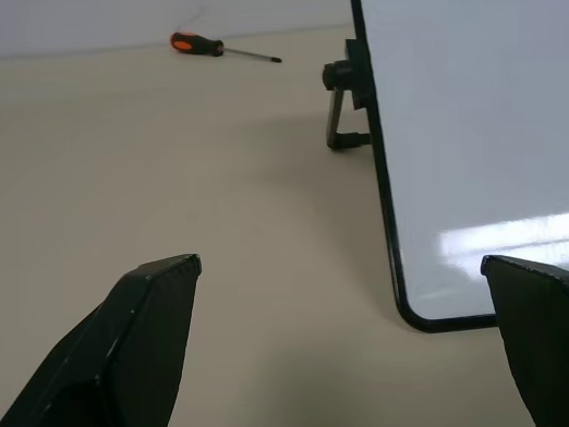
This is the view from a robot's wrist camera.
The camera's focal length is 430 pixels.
Question: Which object, point [193, 37] or point [445, 136], has more distance to the camera?
Answer: point [193, 37]

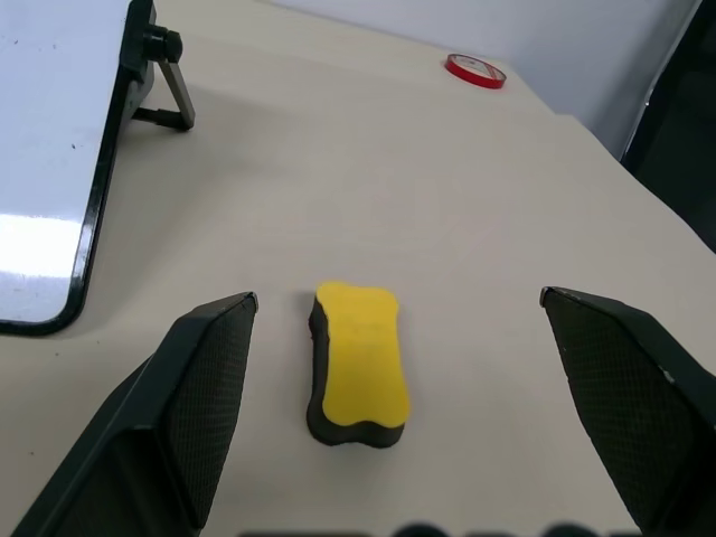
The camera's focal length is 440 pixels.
Question: Which object, point [72, 217] or point [226, 379], has more distance to the camera?
Answer: point [72, 217]

